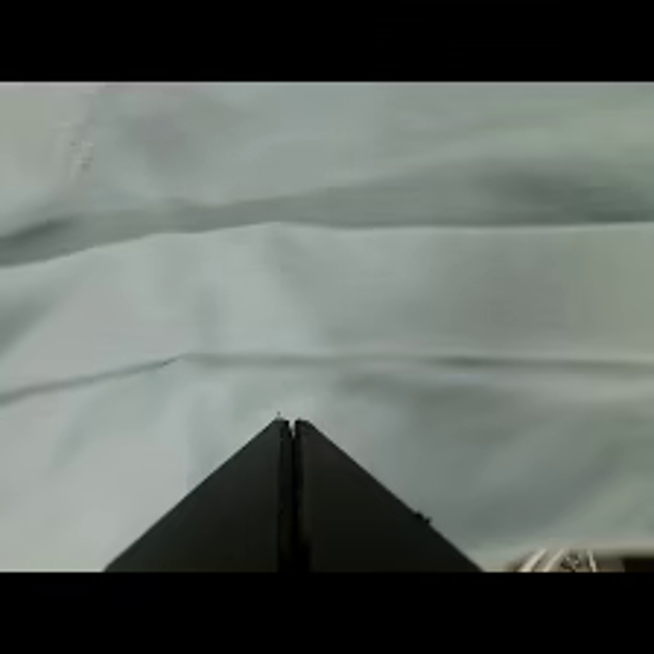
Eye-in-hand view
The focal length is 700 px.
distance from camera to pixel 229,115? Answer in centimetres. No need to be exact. 25 centimetres
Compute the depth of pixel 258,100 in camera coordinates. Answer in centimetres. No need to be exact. 25 centimetres
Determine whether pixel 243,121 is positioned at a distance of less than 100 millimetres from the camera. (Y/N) N
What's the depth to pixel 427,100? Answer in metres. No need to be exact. 0.31 metres
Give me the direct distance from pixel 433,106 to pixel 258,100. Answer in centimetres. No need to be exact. 9 centimetres
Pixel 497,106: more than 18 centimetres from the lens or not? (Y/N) Y
